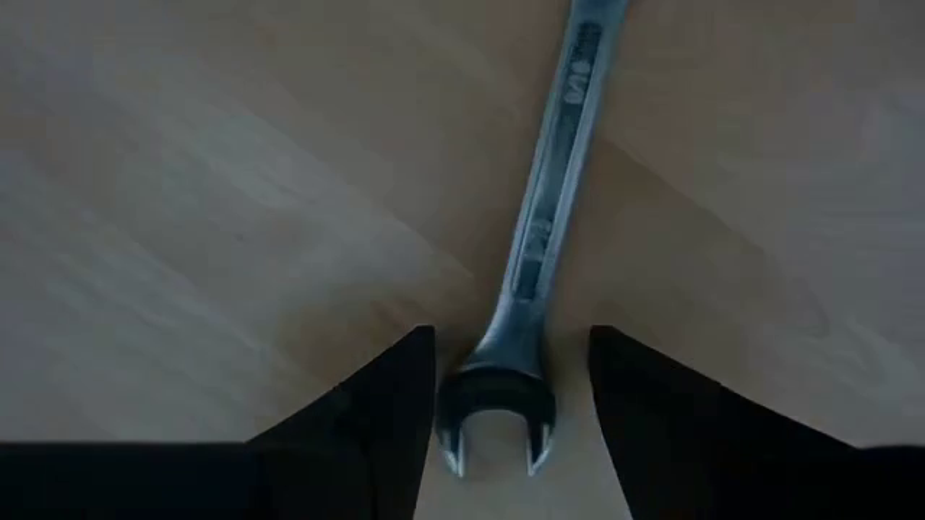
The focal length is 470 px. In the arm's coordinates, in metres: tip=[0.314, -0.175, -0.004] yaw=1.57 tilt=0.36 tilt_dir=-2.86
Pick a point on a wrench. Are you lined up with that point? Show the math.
Wrench: at (542, 247)
Going straight down, the gripper lands at: (511, 342)
Error right in the image ≈ 0.007 m
Error up in the image ≈ 0.022 m
Image right, in the arm's axes = (cos(yaw), sin(yaw)) = (cos(1.57), sin(1.57)) = (0.001, 1.000)
Image up, in the arm's axes = (-sin(yaw), cos(yaw)) = (-1.000, 0.001)
Move = error right × image right + error up × image up = 0.007 × (0.001, 1.000) + 0.022 × (-1.000, 0.001) = (-0.022, 0.007) m
New position = tip + move = (0.314, -0.175) + (-0.022, 0.007) = (0.292, -0.168) m
Length of the move = √((-0.022)² + 0.007²) = 0.023 m
Lined up (within 0.02 m)? 0.023 ≥ 0.02, so no
